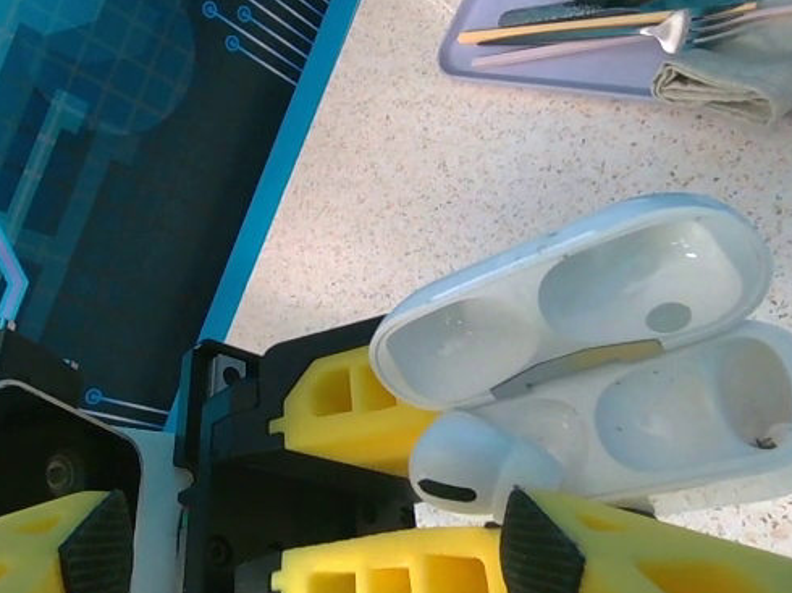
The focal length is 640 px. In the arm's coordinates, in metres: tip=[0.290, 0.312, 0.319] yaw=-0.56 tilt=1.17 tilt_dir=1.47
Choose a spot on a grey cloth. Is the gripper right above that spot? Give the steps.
Grey cloth: at (754, 78)
Going straight down, the gripper lands at: (424, 538)
Offset right in the image ≈ 0.061 m
Offset up in the image ≈ 0.236 m
Image right, in the arm's axes = (cos(yaw), sin(yaw)) = (cos(-0.56), sin(-0.56)) = (0.847, -0.531)
Image up, in the arm's axes = (-sin(yaw), cos(yaw)) = (0.531, 0.847)
Move = offset right * image right + offset up * image up = 0.061 * (0.847, -0.531) + 0.236 * (0.531, 0.847) = (0.177, 0.168) m
Goal = tip + move = (0.290, 0.312) + (0.177, 0.168) = (0.467, 0.480) m
Distance to move = sqrt(0.177^2 + 0.168^2) = 0.244 m
Lined up (within 0.02 m)? 0.244 >= 0.02, so no
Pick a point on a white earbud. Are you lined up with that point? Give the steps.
White earbud: at (467, 462)
Going straight down, the gripper lands at: (424, 538)
Offset right in the image ≈ 0.011 m
Offset up in the image ≈ 0.011 m
Image right, in the arm's axes = (cos(yaw), sin(yaw)) = (cos(-0.56), sin(-0.56)) = (0.847, -0.531)
Image up, in the arm's axes = (-sin(yaw), cos(yaw)) = (0.531, 0.847)
Move = offset right * image right + offset up * image up = 0.011 * (0.847, -0.531) + 0.011 * (0.531, 0.847) = (0.015, 0.003) m
Goal = tip + move = (0.290, 0.312) + (0.015, 0.003) = (0.305, 0.315) m
Distance to move = sqrt(0.015^2 + 0.003^2) = 0.015 m
Lined up (within 0.02 m)? 0.015 < 0.02, so yes
